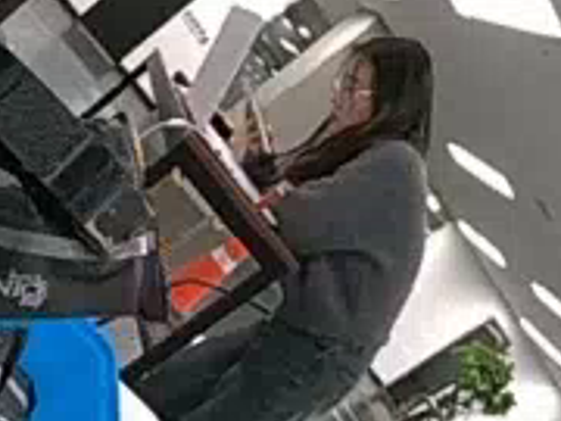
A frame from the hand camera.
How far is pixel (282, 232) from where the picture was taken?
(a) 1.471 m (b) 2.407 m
(a) 1.471 m
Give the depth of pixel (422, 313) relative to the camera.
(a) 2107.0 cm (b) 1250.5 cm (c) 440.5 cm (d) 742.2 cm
(d) 742.2 cm
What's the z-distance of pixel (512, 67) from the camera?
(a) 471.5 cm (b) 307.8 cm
(a) 471.5 cm
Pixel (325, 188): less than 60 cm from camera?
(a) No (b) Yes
(a) No
